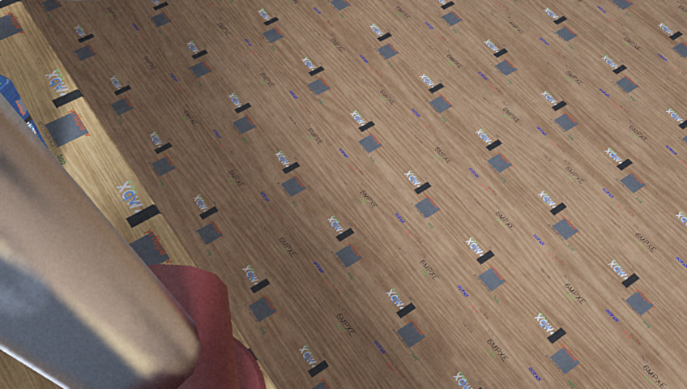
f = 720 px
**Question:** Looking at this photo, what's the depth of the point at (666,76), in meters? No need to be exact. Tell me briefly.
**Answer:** Somewhere near 1.6 m.

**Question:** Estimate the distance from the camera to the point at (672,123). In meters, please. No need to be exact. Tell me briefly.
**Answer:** Looks like 1.6 m.

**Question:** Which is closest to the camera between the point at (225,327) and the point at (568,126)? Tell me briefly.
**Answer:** The nearer one is the point at (225,327).

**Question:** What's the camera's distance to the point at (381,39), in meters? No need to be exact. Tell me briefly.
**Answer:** It's roughly 1.7 m from the lens.

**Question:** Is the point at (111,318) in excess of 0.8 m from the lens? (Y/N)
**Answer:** N.

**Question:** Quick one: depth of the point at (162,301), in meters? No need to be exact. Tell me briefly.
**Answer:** 0.4 m, roughly.

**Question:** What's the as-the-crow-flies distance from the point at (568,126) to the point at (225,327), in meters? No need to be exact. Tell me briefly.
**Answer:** 1.2 m or so.

